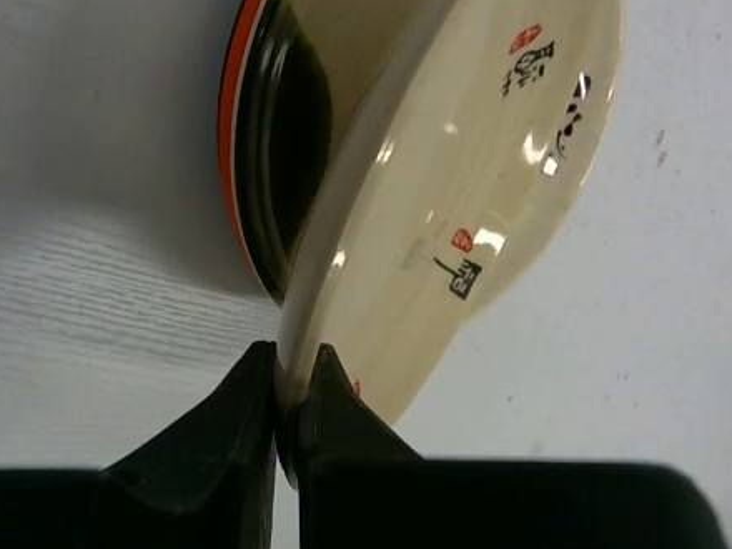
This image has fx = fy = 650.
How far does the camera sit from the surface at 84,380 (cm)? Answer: 18.8 cm
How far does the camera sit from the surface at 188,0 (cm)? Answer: 16.5 cm
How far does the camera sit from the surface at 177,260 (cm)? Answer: 19.0 cm
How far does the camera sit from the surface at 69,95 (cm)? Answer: 15.7 cm
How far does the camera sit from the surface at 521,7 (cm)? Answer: 18.0 cm
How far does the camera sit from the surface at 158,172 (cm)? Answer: 17.7 cm
